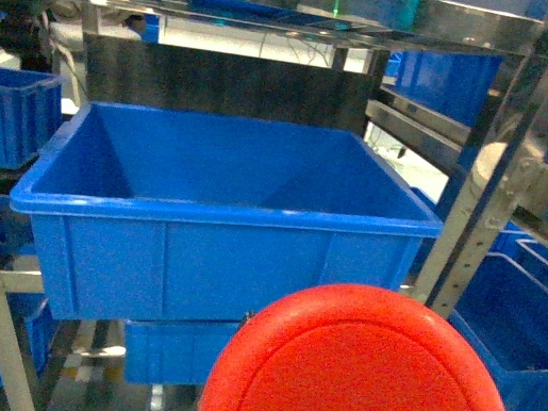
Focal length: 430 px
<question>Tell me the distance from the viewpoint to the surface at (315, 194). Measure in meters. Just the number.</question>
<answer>0.800</answer>
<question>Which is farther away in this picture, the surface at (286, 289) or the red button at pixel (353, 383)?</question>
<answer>surface at (286, 289)</answer>
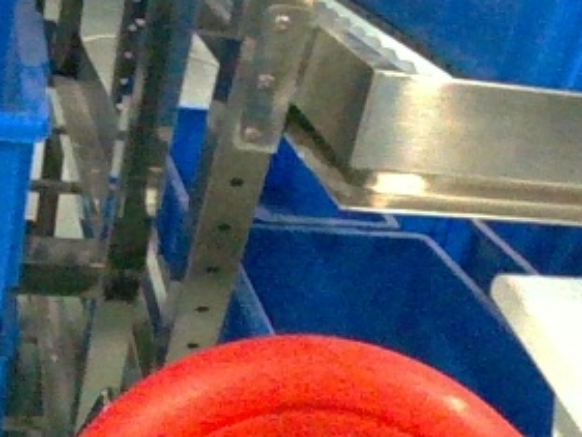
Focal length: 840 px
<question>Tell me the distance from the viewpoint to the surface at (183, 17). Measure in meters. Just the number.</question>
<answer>0.613</answer>
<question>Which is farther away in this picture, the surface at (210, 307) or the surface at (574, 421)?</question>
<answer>surface at (210, 307)</answer>
